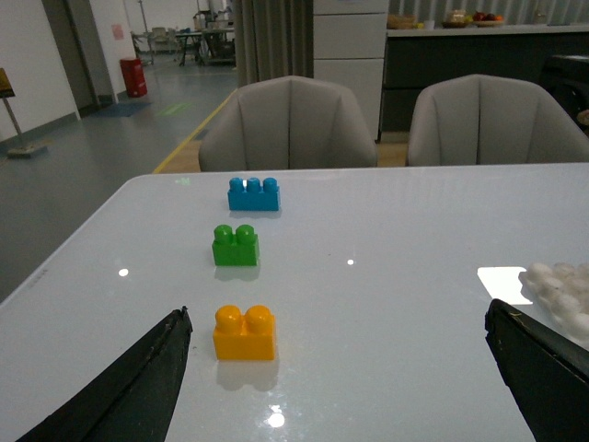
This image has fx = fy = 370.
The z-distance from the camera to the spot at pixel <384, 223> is 65.6cm.
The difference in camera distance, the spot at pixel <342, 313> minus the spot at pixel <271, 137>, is -59.3cm.
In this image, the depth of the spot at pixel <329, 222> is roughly 66.4cm.
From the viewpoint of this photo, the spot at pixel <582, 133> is 94.7cm away.
